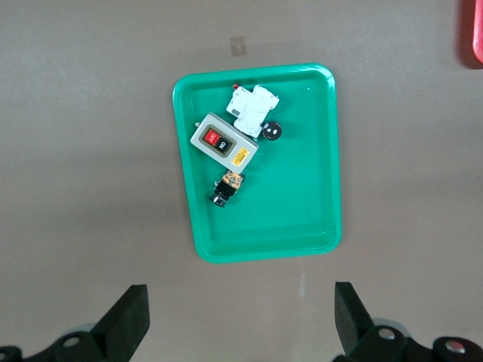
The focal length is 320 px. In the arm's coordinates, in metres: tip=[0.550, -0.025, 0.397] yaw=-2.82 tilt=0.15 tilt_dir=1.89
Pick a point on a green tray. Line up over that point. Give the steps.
Green tray: pixel (310, 200)
Spot straight below the gripper: (257, 150)
Error right in the picture ~ 0.095 m
Error up in the picture ~ -0.095 m
Picture right, in the arm's axes = (cos(yaw), sin(yaw)) = (cos(-2.82), sin(-2.82)) = (-0.949, -0.316)
Picture up, in the arm's axes = (-sin(yaw), cos(yaw)) = (0.316, -0.949)
Move = error right * picture right + error up * picture up = 0.095 * (-0.949, -0.316) + (-0.095) * (0.316, -0.949) = (-0.120, 0.060) m
New position = tip + move = (0.550, -0.025) + (-0.120, 0.060) = (0.430, 0.035) m
Distance to move = sqrt((-0.120)**2 + 0.060**2) = 0.134 m
Lined up before moving (within 0.02 m)? 0.134 >= 0.02, so no
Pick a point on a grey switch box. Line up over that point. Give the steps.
Grey switch box: pixel (224, 141)
Spot straight below the gripper: (257, 150)
Error right in the picture ~ -0.051 m
Error up in the picture ~ 0.025 m
Picture right, in the arm's axes = (cos(yaw), sin(yaw)) = (cos(-2.82), sin(-2.82)) = (-0.949, -0.316)
Picture up, in the arm's axes = (-sin(yaw), cos(yaw)) = (0.316, -0.949)
Move = error right * picture right + error up * picture up = -0.051 * (-0.949, -0.316) + 0.025 * (0.316, -0.949) = (0.056, -0.008) m
New position = tip + move = (0.550, -0.025) + (0.056, -0.008) = (0.606, -0.033) m
Distance to move = sqrt(0.056**2 + (-0.008)**2) = 0.057 m
Lined up before moving (within 0.02 m)? 0.057 >= 0.02, so no
